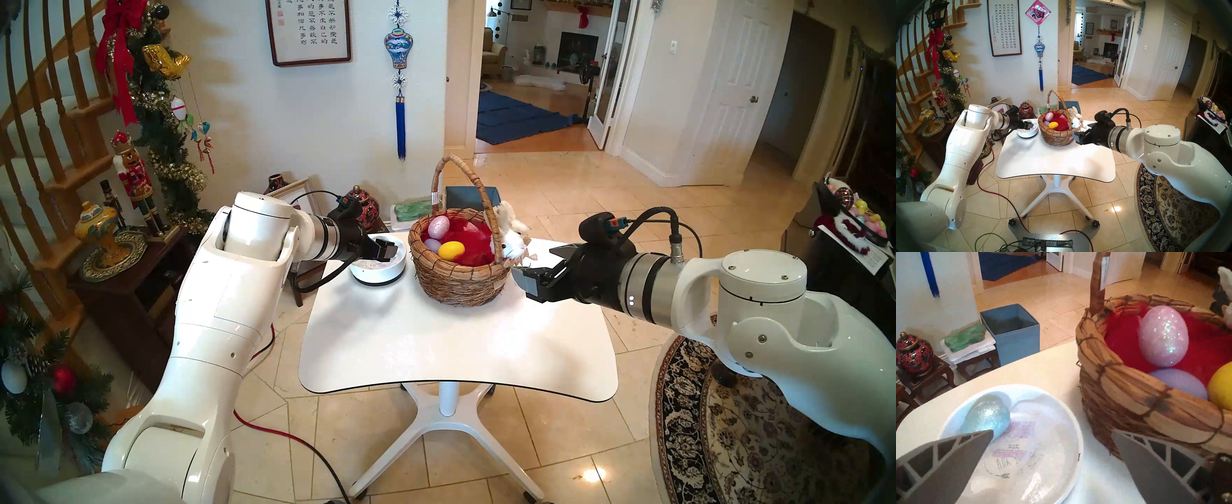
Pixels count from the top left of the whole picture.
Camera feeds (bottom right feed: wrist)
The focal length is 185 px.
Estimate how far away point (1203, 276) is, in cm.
384.1
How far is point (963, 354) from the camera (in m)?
1.043
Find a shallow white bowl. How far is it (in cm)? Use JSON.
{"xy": [1072, 483], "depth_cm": 14.4}
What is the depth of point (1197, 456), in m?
0.066
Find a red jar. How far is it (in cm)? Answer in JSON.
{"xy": [914, 356], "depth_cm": 87.0}
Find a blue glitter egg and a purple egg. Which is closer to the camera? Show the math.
Blue glitter egg: pixel (985, 419), depth ≈ 18.0 cm
Purple egg: pixel (1177, 382), depth ≈ 13.0 cm
Comparison: 13.0 < 18.0
Closer: purple egg
